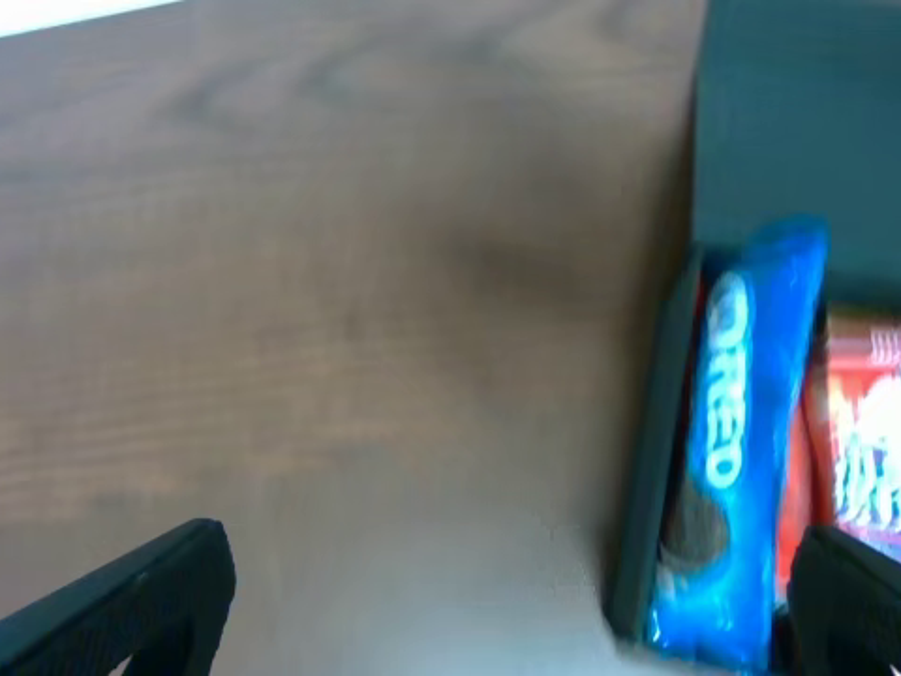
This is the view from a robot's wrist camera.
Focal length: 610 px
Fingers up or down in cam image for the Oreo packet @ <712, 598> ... down
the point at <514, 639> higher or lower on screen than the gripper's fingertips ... lower
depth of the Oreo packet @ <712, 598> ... 226 millimeters
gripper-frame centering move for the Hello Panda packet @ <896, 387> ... right by 166 millimeters and down by 60 millimeters
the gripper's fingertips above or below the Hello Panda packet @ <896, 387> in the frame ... below
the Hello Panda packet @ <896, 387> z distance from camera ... 257 millimeters
